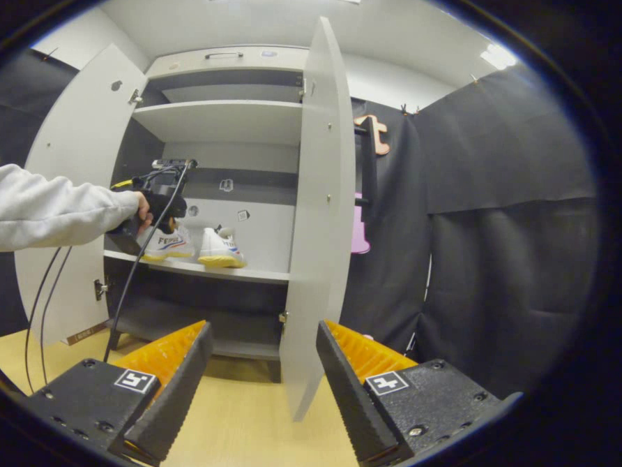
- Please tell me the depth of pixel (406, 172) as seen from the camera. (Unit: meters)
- 1.098 meters
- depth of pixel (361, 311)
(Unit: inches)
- 42.3 inches
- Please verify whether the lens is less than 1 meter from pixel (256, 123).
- yep
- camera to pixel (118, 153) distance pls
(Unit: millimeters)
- 372 millimeters
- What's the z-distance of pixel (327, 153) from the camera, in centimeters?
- 25.6 centimeters
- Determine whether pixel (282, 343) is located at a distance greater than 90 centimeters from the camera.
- nope
